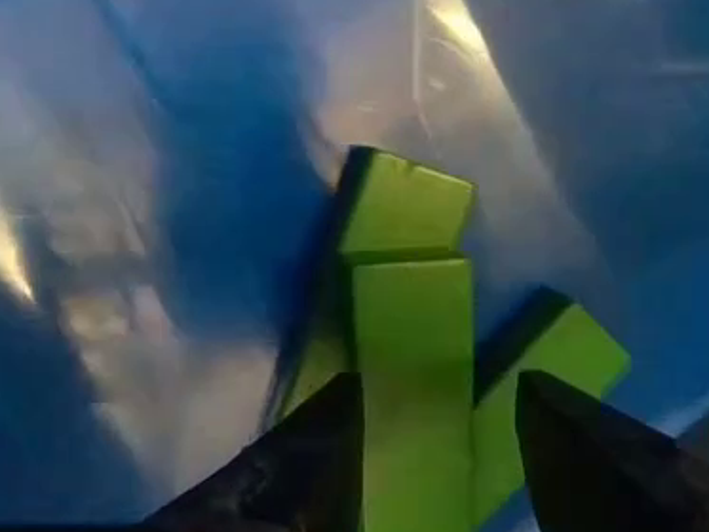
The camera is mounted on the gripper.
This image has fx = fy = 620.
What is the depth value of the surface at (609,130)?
The surface at (609,130) sits about 5.7 inches away.
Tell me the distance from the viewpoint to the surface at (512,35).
Looks like 5.5 inches.
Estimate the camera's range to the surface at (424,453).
I'd estimate 4.7 inches.
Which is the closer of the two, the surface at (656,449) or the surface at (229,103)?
It's the surface at (656,449).
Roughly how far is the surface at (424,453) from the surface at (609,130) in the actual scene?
Estimated: 3.5 inches.
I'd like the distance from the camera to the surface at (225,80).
5.2 inches or so.
